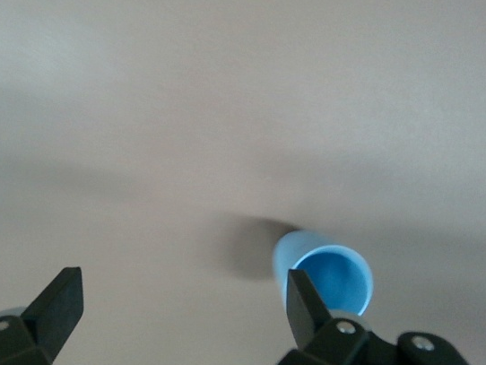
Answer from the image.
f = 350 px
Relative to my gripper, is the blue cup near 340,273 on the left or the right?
right
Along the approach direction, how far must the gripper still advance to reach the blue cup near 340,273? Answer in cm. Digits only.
18.8
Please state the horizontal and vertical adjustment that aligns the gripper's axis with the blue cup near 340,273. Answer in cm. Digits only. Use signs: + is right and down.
14.8, 7.3
